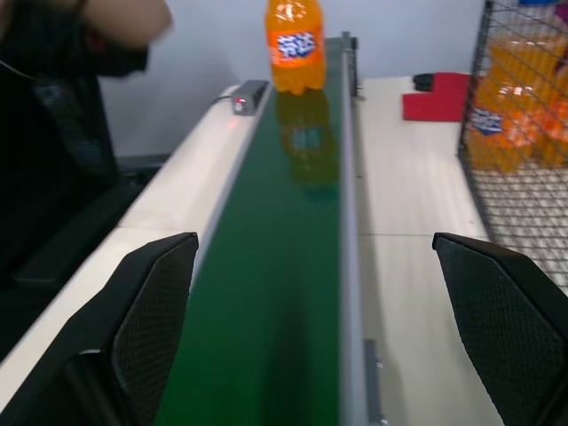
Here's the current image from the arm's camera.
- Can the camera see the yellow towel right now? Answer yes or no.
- no
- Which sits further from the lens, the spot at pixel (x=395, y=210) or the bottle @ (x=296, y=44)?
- the bottle @ (x=296, y=44)
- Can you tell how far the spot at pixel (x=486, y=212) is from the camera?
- about 311 mm
